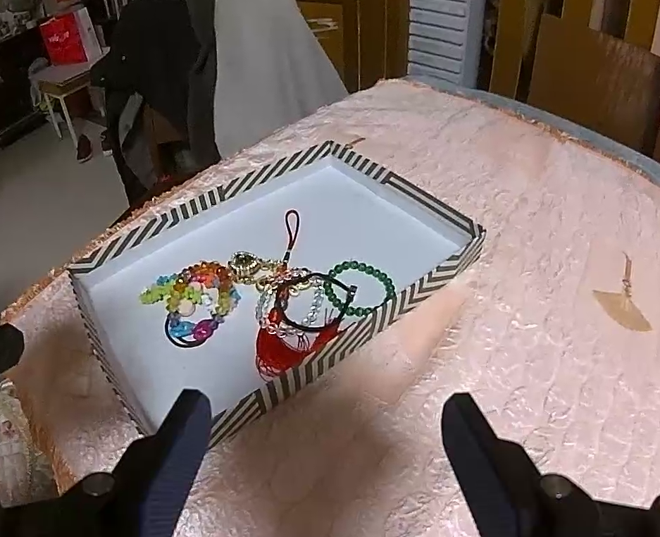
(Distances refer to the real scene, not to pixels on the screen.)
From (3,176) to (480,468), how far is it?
10.559 ft

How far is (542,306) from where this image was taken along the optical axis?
360 mm

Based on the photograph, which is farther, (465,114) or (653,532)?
(465,114)

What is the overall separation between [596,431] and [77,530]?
33.7cm

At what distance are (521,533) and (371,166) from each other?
1.419 feet

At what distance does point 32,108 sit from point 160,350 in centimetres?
348.6

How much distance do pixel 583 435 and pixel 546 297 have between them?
5.52 inches

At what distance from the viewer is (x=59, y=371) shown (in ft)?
1.05

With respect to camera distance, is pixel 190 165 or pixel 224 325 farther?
pixel 190 165

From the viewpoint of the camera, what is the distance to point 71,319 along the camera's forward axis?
35.9 centimetres

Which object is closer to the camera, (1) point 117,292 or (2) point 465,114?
(1) point 117,292

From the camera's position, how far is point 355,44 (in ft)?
3.92

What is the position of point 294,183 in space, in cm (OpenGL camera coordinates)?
(-4.2, 9.9, -49.6)

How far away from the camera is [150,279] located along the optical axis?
392mm

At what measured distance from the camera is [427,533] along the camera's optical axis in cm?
22.8

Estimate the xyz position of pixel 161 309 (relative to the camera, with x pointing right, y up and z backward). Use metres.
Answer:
(-0.150, -0.036, -0.365)

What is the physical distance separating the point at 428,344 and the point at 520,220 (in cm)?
21.1

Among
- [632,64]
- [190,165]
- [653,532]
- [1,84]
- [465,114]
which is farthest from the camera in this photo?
[1,84]

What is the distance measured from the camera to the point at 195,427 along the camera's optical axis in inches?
3.96

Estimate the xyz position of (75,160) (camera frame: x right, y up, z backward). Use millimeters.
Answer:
(-1572, 687, -2291)

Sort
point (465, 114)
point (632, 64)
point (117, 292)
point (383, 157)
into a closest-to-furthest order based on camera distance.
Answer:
point (117, 292) < point (383, 157) < point (465, 114) < point (632, 64)

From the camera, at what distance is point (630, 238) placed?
42.5 centimetres

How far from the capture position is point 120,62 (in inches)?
35.96
